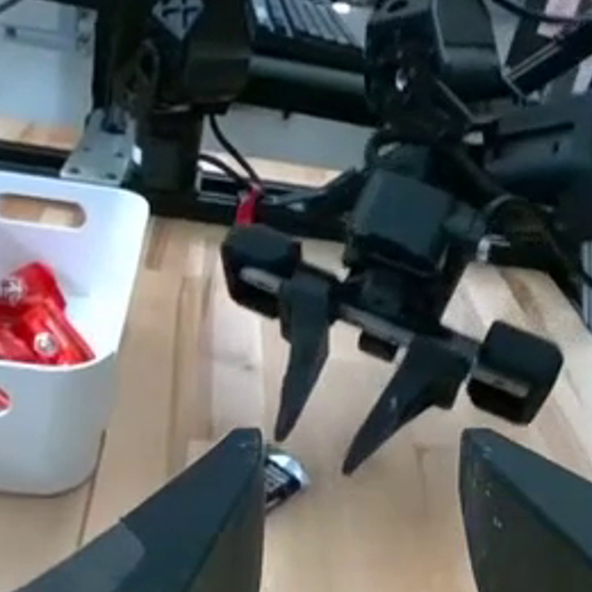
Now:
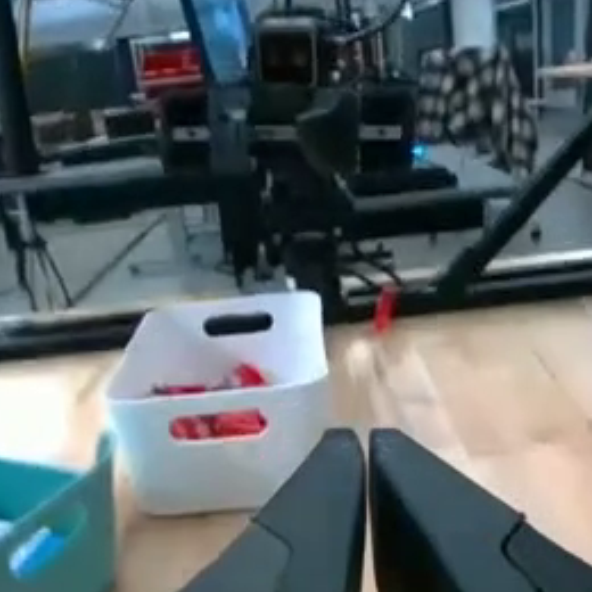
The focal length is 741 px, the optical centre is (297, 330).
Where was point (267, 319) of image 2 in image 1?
[79, 214]
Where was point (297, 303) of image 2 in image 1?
[118, 205]
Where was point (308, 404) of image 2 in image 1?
[75, 386]
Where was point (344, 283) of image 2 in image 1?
[202, 170]
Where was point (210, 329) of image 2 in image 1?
[3, 207]
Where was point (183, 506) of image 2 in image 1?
out of view
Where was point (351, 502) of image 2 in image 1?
on the gripper
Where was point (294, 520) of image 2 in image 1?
on the gripper
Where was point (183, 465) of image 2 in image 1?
out of view
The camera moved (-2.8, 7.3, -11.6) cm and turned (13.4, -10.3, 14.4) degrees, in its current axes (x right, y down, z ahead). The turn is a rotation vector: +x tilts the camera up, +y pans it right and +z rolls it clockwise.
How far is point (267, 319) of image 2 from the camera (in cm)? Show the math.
Match in image 1: (79, 214)
Lens distortion: small
Corrected for the turn = (79, 214) rotated by (-13.4, 10.3, -14.4) degrees = (218, 427)
Parallax in y = 427 - 319 = 108 px
Pixels from centre = 427 - 330 = 97 px
Depth = (focal length * move down - pixels from centre * move ahead) / parallax = (741 * 7.3 - 97 * (-11.6)) / 108 = (5409.3 - (-1125.2)) / 108 = 6534.5 / 108 = 60.5 cm
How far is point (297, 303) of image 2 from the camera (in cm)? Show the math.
Match in image 1: (118, 205)
Lens distortion: small
Corrected for the turn = (118, 205) rotated by (-13.4, 10.3, -14.4) degrees = (251, 410)
Parallax in y = 410 - 303 = 107 px
Pixels from centre = 410 - 330 = 80 px
Depth = (focal length * move down - pixels from centre * move ahead) / parallax = (741 * 7.3 - 80 * (-11.6)) / 107 = (5409.3 - (-928)) / 107 = 6337.3 / 107 = 59.2 cm
